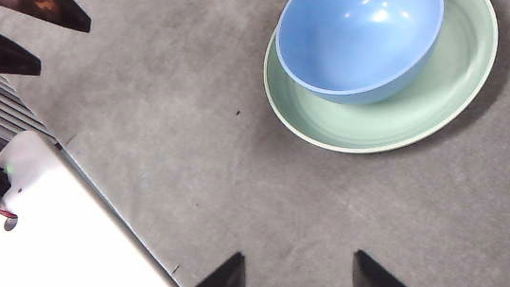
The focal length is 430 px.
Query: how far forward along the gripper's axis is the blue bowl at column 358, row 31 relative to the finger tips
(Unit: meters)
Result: About 0.311 meters along the axis.
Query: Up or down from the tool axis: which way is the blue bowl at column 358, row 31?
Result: In the gripper's frame, pointing straight at the blue bowl at column 358, row 31 requires the gripper to move up.
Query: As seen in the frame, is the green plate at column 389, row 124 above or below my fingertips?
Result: In the frame, the green plate at column 389, row 124 is above the fingertips.
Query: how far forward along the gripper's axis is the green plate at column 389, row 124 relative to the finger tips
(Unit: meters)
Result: About 0.244 meters along the axis.
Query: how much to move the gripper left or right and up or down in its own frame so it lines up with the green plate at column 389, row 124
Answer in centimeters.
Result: It's 7.8 centimeters to the right and 2.8 centimeters down in the gripper's frame.
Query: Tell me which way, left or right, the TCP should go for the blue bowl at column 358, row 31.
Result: Right!
